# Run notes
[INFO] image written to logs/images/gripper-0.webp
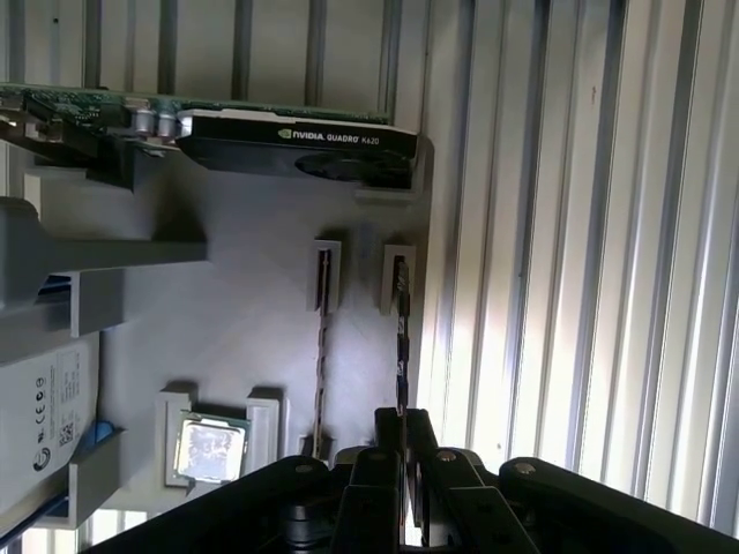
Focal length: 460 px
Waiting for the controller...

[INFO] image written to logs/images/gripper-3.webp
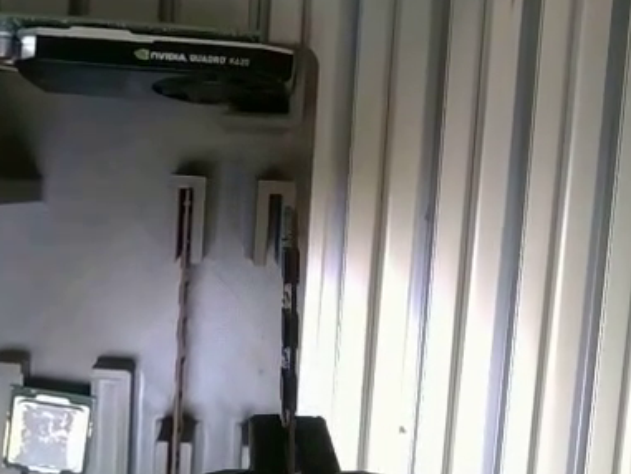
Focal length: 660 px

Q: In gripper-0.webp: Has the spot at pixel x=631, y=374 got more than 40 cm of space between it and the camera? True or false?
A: False
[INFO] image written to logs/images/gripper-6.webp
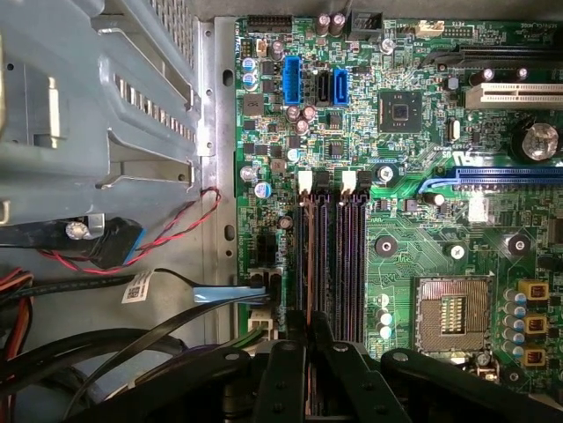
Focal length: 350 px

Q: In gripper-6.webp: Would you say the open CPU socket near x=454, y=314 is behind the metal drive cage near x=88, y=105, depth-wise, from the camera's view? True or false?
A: True
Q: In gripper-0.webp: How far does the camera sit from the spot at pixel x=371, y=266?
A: Around 24.0 cm.
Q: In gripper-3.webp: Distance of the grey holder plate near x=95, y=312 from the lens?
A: The camera is 27.7 cm from the grey holder plate near x=95, y=312.
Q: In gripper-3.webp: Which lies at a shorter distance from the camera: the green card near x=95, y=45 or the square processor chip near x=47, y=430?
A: Closer: the green card
